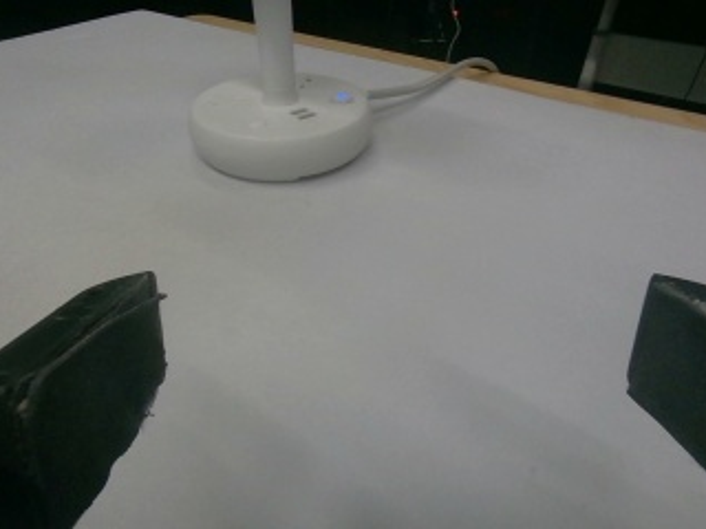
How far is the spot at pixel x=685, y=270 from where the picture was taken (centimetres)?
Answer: 22.9 centimetres
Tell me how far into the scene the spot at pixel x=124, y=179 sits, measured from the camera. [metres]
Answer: 0.286 metres
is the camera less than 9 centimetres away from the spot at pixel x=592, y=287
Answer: no
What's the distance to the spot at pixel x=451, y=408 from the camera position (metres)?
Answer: 0.168 metres
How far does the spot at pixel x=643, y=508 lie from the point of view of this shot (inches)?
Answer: 5.6 inches
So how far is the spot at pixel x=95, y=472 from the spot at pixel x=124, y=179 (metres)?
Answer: 0.255 metres
